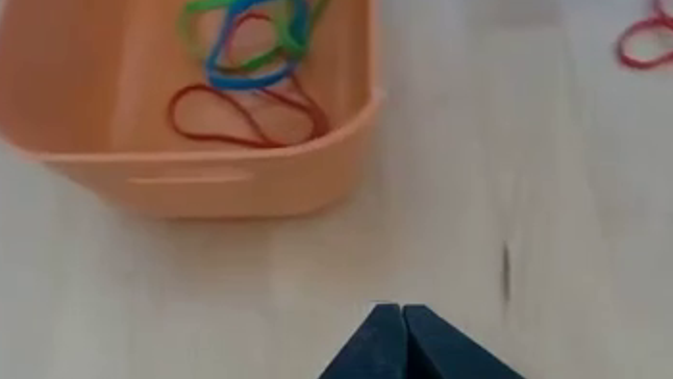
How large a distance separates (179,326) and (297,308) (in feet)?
0.162

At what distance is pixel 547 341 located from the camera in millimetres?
240

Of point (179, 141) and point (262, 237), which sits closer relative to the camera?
point (262, 237)

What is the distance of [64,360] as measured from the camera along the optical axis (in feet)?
0.825

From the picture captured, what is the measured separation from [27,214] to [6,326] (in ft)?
0.172

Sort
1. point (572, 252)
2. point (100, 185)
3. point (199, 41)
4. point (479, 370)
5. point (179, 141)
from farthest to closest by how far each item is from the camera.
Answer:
point (199, 41), point (179, 141), point (572, 252), point (100, 185), point (479, 370)

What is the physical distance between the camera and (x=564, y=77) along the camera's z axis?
11.49 inches

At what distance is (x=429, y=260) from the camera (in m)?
0.258

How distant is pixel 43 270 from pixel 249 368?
0.105m

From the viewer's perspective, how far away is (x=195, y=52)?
0.310 metres

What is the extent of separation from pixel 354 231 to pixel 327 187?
0.109ft

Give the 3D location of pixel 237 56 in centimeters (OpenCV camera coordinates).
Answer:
(-4.9, -6.5, 30.9)

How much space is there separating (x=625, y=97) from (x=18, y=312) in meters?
0.285

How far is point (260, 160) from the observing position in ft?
0.682

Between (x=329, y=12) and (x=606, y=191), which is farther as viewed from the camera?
(x=329, y=12)

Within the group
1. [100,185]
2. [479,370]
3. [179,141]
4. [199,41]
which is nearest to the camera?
[479,370]

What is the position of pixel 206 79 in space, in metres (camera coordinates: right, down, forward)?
(-0.063, -0.053, 0.303)

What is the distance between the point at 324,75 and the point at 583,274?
145 millimetres

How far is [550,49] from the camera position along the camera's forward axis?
29.9 cm

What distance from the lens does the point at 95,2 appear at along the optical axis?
0.956 feet

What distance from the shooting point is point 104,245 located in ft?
0.896

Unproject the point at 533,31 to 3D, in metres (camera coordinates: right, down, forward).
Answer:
(0.094, -0.075, 0.305)

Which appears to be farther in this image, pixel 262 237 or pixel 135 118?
pixel 135 118
